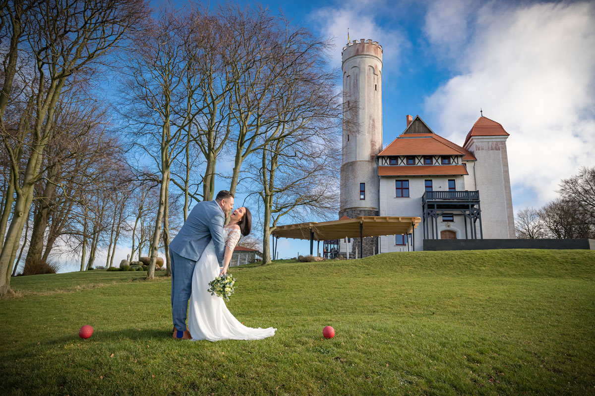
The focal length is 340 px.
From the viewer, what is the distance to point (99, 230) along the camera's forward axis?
18062 millimetres

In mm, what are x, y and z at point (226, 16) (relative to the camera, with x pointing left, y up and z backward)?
(3306, 8466, -15789)

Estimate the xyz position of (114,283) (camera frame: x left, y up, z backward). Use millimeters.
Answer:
(8583, -4030, -15922)

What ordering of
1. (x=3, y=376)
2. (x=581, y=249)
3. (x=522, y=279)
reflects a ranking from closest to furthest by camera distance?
(x=3, y=376) → (x=522, y=279) → (x=581, y=249)

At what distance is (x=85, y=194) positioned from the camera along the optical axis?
541 inches

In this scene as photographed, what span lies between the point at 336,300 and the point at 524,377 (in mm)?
6870

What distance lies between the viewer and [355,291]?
41.0 feet

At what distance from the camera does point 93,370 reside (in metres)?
3.93

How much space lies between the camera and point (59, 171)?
48.8 ft

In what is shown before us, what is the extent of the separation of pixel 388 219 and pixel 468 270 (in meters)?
7.25

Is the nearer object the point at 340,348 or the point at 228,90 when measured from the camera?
the point at 340,348

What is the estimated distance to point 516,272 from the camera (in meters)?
16.5

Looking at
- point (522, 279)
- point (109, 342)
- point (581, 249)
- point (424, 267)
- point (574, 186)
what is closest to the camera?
point (109, 342)

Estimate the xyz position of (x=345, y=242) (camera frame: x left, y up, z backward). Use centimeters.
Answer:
(-468, -434, -3325)

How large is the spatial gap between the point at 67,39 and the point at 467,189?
3341 cm

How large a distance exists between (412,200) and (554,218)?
61.2 feet

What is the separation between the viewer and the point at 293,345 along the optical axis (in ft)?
16.6

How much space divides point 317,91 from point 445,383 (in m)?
16.0

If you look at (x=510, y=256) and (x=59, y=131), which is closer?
(x=59, y=131)

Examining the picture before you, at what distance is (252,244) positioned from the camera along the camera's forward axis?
50562 mm

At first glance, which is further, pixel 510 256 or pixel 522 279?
pixel 510 256

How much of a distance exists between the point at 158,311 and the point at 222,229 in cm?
636

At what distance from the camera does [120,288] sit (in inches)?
559
